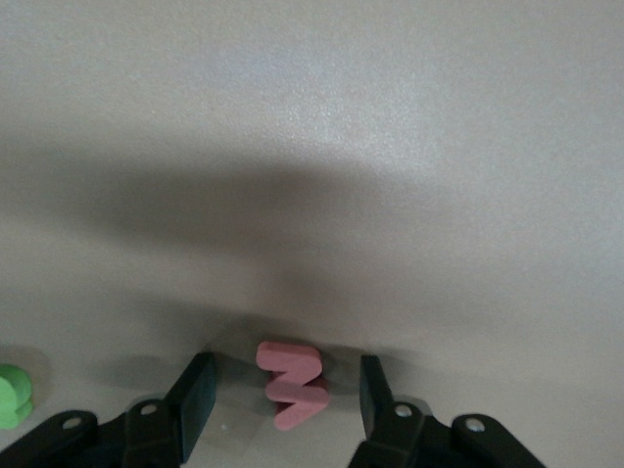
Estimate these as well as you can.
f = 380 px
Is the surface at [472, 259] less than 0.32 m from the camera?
Yes
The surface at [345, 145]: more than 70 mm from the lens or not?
Yes
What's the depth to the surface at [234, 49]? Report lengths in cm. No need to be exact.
13 cm
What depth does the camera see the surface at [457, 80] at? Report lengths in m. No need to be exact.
0.14 m
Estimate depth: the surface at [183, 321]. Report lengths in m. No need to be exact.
0.15 m
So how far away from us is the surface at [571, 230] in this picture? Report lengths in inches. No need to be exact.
6 in
